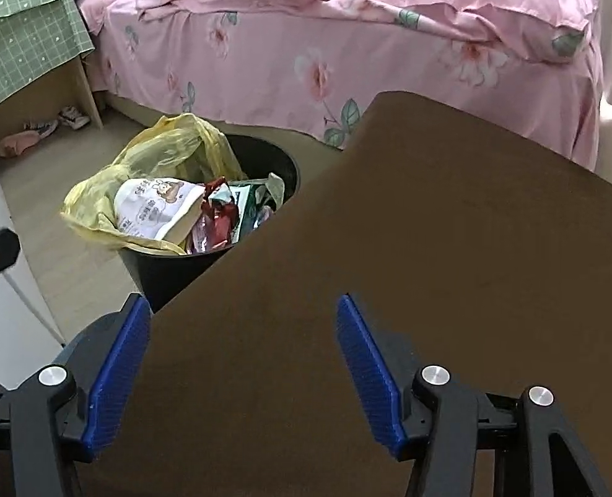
1. distance the spot at pixel (487, 233) and the brown table at (490, 272)
(in centimetres)
Don't guess: give can't see it if it isn't shown.
About 4.4 cm, straight-line.
2. Report the depth value at the bin. (in centimetres)
Don't guess: give can't see it if it isn't shown.
It's 31.6 cm away.
